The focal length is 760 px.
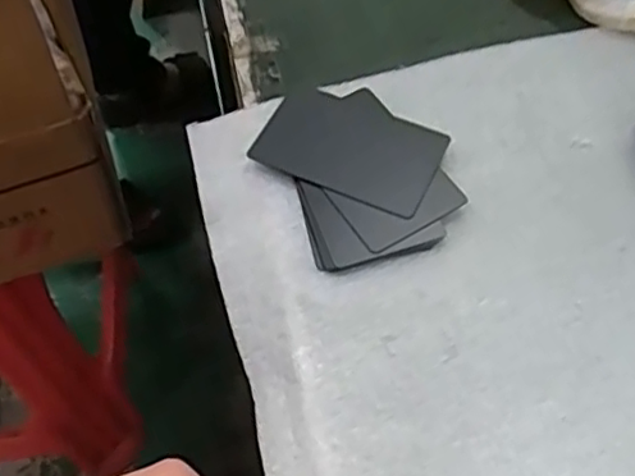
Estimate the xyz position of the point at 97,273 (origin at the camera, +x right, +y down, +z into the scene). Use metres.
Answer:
(-0.324, 0.052, 1.145)

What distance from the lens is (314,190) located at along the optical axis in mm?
354

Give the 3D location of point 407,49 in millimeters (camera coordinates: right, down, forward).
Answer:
(48, -100, 401)

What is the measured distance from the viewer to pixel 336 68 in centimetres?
39.7

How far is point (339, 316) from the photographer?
323mm

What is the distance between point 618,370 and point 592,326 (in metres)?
0.021

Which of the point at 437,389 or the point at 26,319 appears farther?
the point at 26,319

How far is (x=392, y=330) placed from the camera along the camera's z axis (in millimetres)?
316

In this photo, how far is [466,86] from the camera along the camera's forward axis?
15.23 inches

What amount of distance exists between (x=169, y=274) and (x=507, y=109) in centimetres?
83.1

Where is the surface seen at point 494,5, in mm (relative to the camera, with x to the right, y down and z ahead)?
(100, -131, 427)

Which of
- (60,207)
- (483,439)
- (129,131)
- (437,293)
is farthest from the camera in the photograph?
(129,131)

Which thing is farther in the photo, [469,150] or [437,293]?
[469,150]

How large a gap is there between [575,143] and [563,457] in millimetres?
157

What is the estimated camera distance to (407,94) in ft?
1.261

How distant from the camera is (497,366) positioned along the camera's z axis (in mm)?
309

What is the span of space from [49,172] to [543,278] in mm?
440

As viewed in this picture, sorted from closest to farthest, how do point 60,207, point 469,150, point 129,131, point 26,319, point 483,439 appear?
point 483,439 < point 469,150 < point 60,207 < point 26,319 < point 129,131

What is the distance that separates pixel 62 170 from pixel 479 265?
415 millimetres

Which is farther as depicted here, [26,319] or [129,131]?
[129,131]

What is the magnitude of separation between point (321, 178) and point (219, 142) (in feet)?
0.184

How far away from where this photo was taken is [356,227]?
34.4 cm

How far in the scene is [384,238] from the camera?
0.340m
